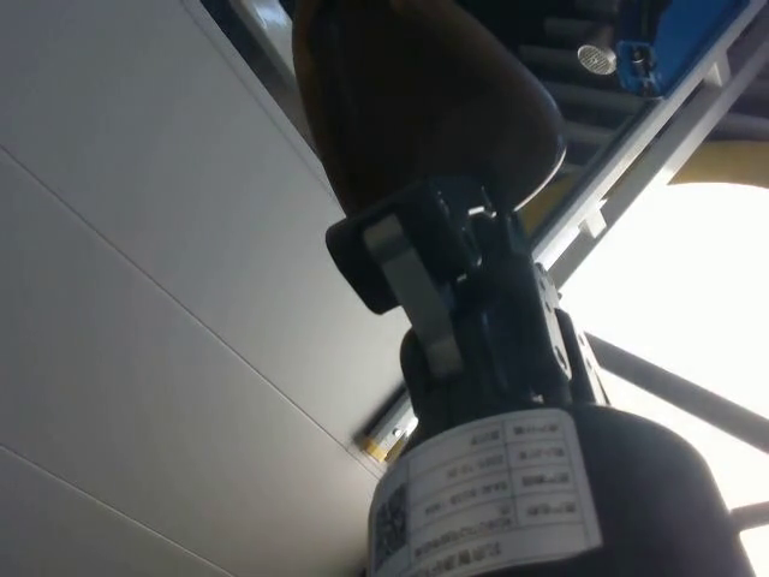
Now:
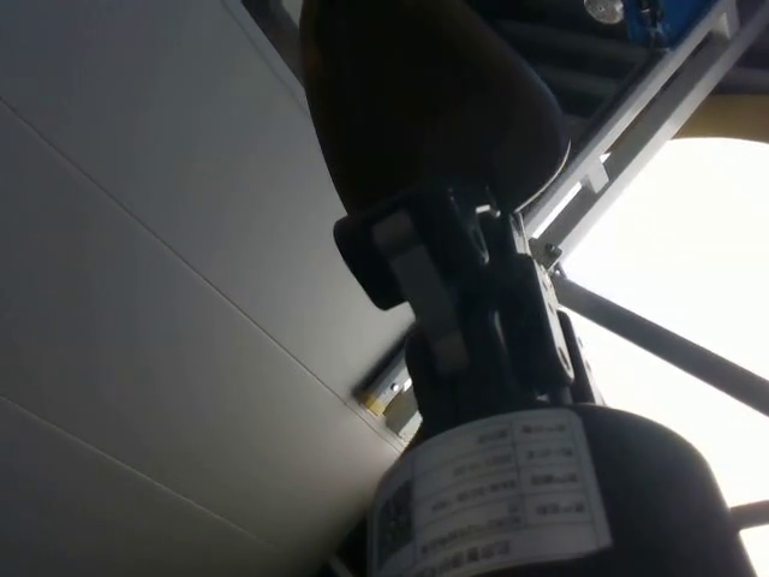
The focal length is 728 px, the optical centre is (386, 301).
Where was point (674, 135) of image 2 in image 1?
[671, 180]
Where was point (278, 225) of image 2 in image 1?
[278, 269]
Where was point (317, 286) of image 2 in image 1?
[317, 330]
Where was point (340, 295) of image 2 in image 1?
[340, 339]
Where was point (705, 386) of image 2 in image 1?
[710, 430]
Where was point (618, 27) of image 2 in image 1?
[611, 77]
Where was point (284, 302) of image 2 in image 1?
[284, 346]
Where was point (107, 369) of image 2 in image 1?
[106, 414]
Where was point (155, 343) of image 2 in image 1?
[154, 387]
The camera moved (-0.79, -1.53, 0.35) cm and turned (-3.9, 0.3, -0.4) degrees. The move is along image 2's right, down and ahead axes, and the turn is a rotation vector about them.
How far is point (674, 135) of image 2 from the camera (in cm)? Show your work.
Match in image 1: (671, 180)
Lens distortion: small
With the camera's turn undone = (671, 180) rotated by (3.9, -0.3, 0.4) degrees = (671, 131)
Shift in y = 131 - 135 = -4 px, too small to triangulate
Depth by eye ≈ 229.5 cm
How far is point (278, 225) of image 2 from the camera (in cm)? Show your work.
Match in image 1: (278, 269)
Lens distortion: small
With the camera's turn undone = (278, 269) rotated by (3.9, -0.3, 0.4) degrees = (274, 218)
Shift in y = 218 - 225 = -7 px, too small to triangulate
Depth by eye ≈ 154.4 cm
